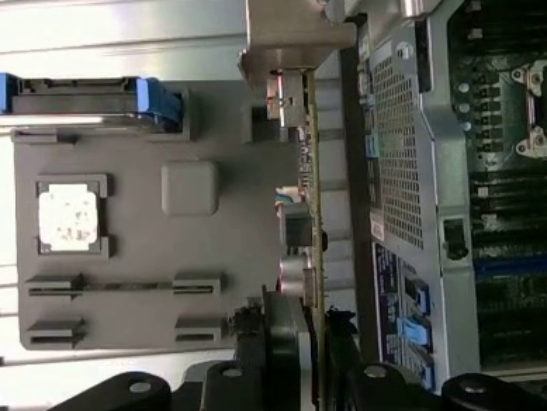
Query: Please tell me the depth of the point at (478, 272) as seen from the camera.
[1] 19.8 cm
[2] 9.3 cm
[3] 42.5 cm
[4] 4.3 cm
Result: [3] 42.5 cm
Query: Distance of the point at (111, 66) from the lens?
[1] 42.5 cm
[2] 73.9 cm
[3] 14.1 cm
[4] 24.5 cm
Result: [1] 42.5 cm
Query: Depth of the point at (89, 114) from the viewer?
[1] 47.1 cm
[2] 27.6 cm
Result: [2] 27.6 cm
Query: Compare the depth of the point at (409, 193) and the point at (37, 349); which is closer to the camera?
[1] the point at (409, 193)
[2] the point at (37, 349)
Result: [1] the point at (409, 193)
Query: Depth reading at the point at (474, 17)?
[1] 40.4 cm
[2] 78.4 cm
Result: [1] 40.4 cm
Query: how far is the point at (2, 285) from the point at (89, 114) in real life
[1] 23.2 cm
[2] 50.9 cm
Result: [1] 23.2 cm
